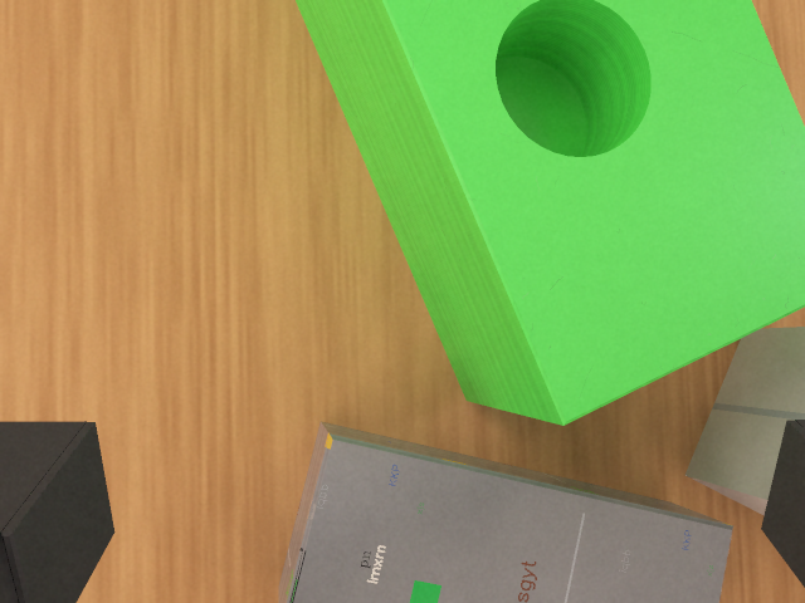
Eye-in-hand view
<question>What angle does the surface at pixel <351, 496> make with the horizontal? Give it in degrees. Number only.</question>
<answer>0</answer>
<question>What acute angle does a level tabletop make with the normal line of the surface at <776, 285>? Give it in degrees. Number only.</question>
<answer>90</answer>
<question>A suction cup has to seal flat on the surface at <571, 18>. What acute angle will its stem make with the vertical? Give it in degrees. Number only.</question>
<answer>90</answer>
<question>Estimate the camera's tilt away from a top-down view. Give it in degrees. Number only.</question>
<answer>11</answer>
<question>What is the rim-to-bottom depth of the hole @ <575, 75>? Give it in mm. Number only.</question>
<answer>23</answer>
